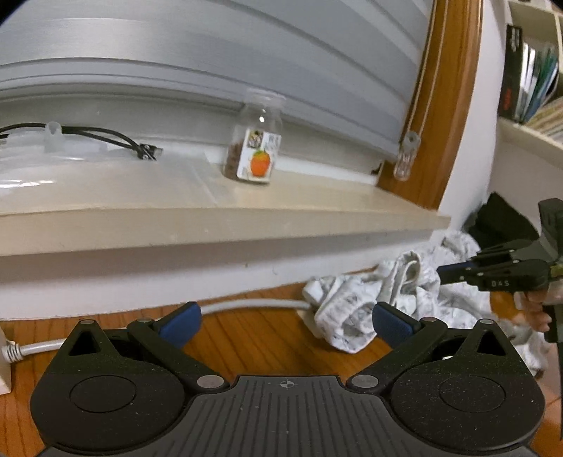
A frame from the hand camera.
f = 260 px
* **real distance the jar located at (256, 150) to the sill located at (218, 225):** 8.8 centimetres
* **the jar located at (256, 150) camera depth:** 22.3 centimetres
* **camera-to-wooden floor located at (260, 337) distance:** 21.9 centimetres
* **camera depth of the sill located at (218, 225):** 17.0 centimetres
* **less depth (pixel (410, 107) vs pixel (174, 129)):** pixel (174, 129)
